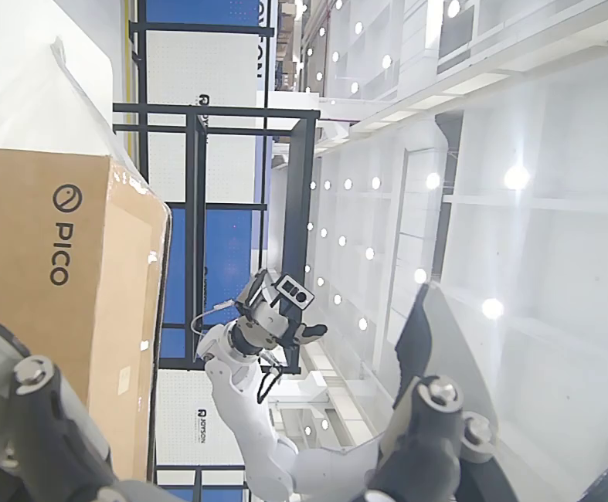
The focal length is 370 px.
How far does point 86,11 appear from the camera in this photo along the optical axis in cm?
195.2

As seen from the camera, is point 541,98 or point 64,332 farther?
point 541,98

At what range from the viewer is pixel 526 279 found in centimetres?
528.3

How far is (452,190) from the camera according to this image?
6103mm

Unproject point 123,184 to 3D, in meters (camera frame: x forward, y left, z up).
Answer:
(0.238, 0.123, 0.046)

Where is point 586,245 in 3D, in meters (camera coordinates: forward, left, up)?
(4.659, -3.214, 0.062)

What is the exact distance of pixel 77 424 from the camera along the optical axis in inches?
2.70

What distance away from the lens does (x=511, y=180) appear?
5.473 m

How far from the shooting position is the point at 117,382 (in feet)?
0.791

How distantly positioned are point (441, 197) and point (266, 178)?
12.818 ft

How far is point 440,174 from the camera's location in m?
6.197

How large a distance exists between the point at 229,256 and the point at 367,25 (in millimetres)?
4795

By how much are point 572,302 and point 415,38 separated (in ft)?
13.094

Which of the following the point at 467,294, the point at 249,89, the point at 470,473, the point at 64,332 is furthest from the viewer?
the point at 467,294

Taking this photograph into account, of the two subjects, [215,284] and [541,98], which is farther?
[541,98]

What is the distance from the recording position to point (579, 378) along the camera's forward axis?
4.605 metres

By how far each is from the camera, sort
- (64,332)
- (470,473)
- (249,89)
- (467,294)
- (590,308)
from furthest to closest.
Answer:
(467,294) → (590,308) → (249,89) → (64,332) → (470,473)

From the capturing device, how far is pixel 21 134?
37.0cm

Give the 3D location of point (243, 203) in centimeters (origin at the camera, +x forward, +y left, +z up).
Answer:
(315.8, 51.4, 40.6)

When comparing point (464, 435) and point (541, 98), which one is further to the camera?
point (541, 98)

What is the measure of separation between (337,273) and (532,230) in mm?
3224

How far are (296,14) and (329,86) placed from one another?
123.9 centimetres

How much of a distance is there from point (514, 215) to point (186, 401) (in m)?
4.823
